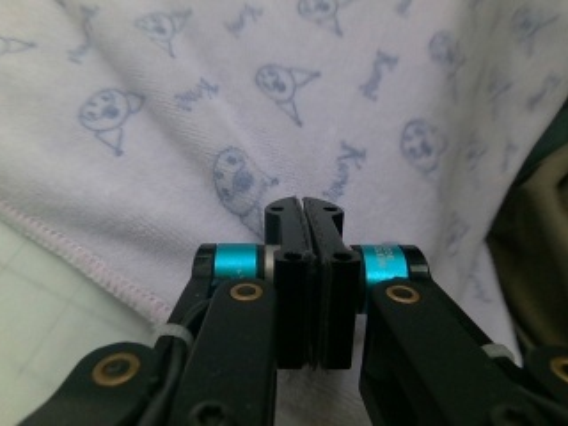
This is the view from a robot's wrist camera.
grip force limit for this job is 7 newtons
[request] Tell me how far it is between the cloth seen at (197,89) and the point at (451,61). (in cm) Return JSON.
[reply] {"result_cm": 10.8}
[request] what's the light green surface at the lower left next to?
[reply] it's next to the stitched edge of the pale printed fabric.
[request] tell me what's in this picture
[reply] a black gripper with shiny blue parts has its jaws together in front of a pale cloth printed with blue cartoon faces and lettering, with a light green gridded surface at the lower left.
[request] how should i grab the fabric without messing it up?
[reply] pinch a fold or the edge gently and lift slowly so it doesn't snag or stretch.
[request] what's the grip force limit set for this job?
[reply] it's set to 7 newtons.
